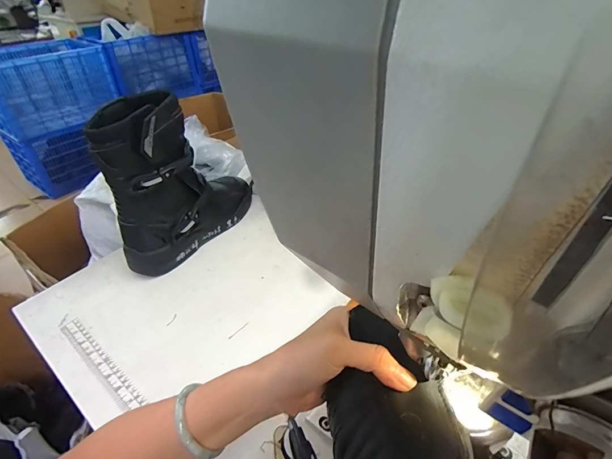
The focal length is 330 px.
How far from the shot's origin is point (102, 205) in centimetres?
91.5

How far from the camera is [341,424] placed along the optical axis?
235mm

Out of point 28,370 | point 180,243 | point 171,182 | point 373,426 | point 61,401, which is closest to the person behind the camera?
point 373,426

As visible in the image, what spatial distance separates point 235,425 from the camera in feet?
0.888

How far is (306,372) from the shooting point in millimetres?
235

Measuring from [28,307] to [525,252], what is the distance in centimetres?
69.0

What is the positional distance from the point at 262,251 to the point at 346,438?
43.8 cm

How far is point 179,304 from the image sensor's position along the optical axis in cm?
53.5

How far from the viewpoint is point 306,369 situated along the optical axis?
0.768 ft

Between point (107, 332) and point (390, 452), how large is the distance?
18.11 inches

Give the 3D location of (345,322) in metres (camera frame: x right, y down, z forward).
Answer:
(0.031, 0.073, 0.258)

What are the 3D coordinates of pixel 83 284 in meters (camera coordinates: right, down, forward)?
(-0.387, 0.096, 0.576)

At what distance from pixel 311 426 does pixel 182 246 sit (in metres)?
0.371

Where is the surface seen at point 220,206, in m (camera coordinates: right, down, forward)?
(-0.173, -0.046, 0.670)

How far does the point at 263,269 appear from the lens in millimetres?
605

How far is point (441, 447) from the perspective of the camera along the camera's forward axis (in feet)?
0.644

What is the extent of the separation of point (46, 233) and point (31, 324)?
56.2 cm

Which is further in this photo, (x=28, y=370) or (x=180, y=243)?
(x=28, y=370)

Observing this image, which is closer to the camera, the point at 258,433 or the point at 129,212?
the point at 258,433

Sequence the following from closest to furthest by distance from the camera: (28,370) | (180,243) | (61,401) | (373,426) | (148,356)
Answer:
1. (373,426)
2. (148,356)
3. (180,243)
4. (61,401)
5. (28,370)

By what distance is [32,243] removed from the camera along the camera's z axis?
0.938 metres

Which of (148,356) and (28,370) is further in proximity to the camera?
(28,370)

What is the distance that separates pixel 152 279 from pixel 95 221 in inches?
18.21
